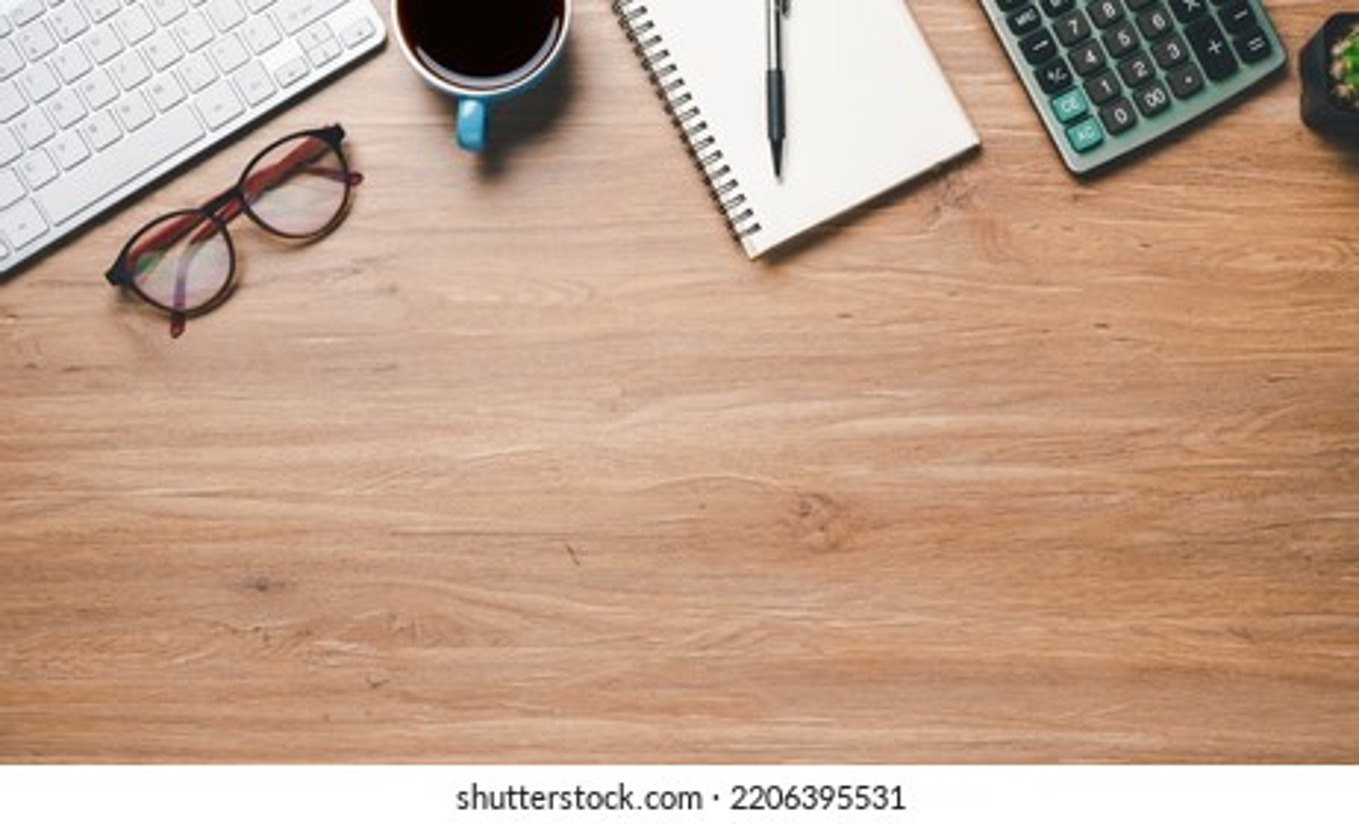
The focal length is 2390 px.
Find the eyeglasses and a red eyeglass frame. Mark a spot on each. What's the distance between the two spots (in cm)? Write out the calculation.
Eyeglasses: at (204, 239), depth: about 124.4 cm
Red eyeglass frame: at (230, 213), depth: about 124.5 cm
Offset across the image: about 1.9 cm
Depth offset = 124.5 - 124.4 = 0.1 cm
Straight-line distance = sqrt(offset across the image^2 + depth offset^2) = sqrt(1.9^2 + 0.1^2) = 1.9 cm
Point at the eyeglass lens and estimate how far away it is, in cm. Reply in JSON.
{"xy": [298, 186], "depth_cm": 124.3}
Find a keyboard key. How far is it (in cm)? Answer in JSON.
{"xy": [122, 163], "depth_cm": 123.3}
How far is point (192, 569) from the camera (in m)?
1.244
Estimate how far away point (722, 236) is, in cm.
124.1
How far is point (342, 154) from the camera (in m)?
1.242
